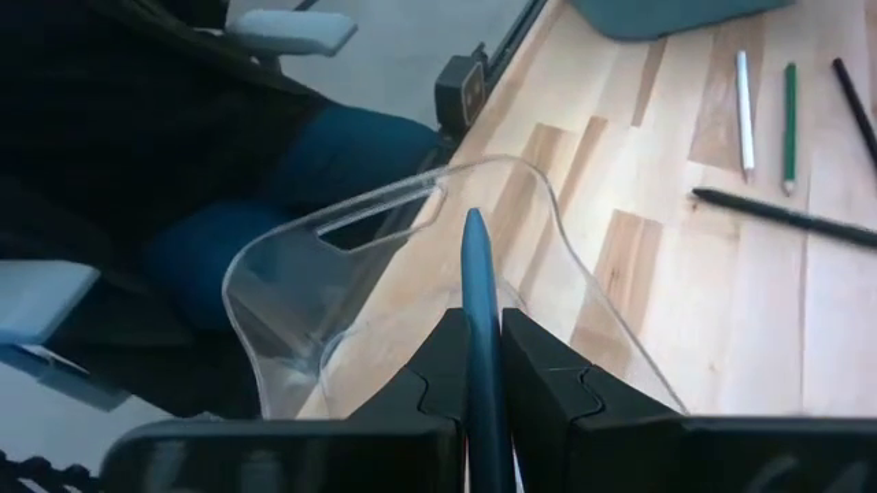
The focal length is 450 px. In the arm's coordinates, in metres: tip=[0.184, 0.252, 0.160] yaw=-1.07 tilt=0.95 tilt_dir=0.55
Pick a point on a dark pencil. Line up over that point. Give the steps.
Dark pencil: pixel (851, 233)
Where the gripper would land: (483, 322)
Gap right in the image ≈ 0.271 m
Gap up in the image ≈ 0.138 m
Image right, in the arm's axes = (cos(yaw), sin(yaw)) = (cos(-1.07), sin(-1.07)) = (0.480, -0.877)
Image up, in the arm's axes = (-sin(yaw), cos(yaw)) = (0.877, 0.480)
Move = gap right × image right + gap up × image up = 0.271 × (0.480, -0.877) + 0.138 × (0.877, 0.480) = (0.251, -0.171) m
Target = tip + move = (0.184, 0.252) + (0.251, -0.171) = (0.435, 0.081) m
Length of the move = √(0.251² + (-0.171)²) = 0.304 m
Lined up to begin with (within 0.02 m)? 0.304 ≥ 0.02, so no
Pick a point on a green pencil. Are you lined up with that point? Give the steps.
Green pencil: pixel (789, 137)
Where the gripper would land: (483, 322)
Gap right in the image ≈ 0.272 m
Gap up in the image ≈ 0.239 m
Image right, in the arm's axes = (cos(yaw), sin(yaw)) = (cos(-1.07), sin(-1.07)) = (0.480, -0.877)
Image up, in the arm's axes = (-sin(yaw), cos(yaw)) = (0.877, 0.480)
Move = gap right × image right + gap up × image up = 0.272 × (0.480, -0.877) + 0.239 × (0.877, 0.480) = (0.340, -0.124) m
Target = tip + move = (0.184, 0.252) + (0.340, -0.124) = (0.524, 0.128) m
Length of the move = √(0.340² + (-0.124)²) = 0.362 m
Lined up (within 0.02 m)? 0.362 ≥ 0.02, so no
